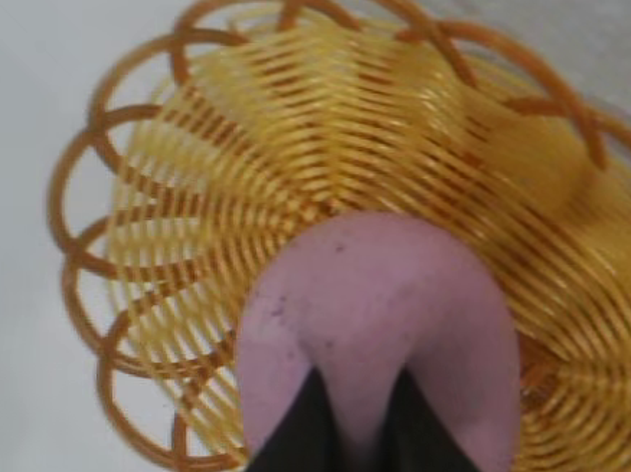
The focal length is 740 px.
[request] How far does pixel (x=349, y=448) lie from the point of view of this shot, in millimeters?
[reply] Somewhere near 107 millimeters.
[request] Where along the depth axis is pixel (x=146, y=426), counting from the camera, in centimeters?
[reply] 24.6 centimeters from the camera.
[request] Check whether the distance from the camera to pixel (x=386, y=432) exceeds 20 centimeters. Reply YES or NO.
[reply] NO
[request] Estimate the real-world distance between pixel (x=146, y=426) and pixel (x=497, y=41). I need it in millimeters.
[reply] Estimated: 162 millimeters.
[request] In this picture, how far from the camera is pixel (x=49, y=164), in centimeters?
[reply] Roughly 24.3 centimeters from the viewpoint.
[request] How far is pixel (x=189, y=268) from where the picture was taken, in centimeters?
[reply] I'd estimate 21.8 centimeters.
